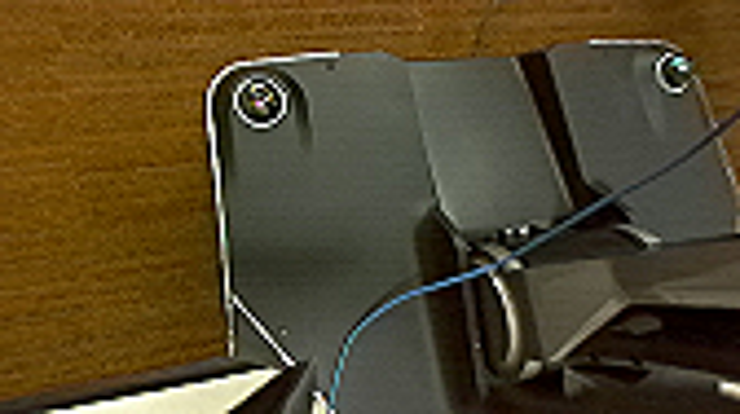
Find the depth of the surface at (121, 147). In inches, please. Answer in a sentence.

The camera is 26.1 inches from the surface at (121, 147).

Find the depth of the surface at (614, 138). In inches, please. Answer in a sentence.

The camera is 20.2 inches from the surface at (614, 138).

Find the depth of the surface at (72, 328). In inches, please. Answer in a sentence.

The camera is 24.6 inches from the surface at (72, 328).

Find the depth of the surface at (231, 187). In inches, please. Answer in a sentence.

The camera is 15.8 inches from the surface at (231, 187).

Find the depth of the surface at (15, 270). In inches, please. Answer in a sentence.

The camera is 22.6 inches from the surface at (15, 270).

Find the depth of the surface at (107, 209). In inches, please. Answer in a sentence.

The camera is 25.2 inches from the surface at (107, 209).

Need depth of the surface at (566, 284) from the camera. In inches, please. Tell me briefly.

Somewhere near 12.1 inches.

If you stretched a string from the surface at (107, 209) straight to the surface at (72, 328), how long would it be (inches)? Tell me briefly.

roughly 7.6 inches

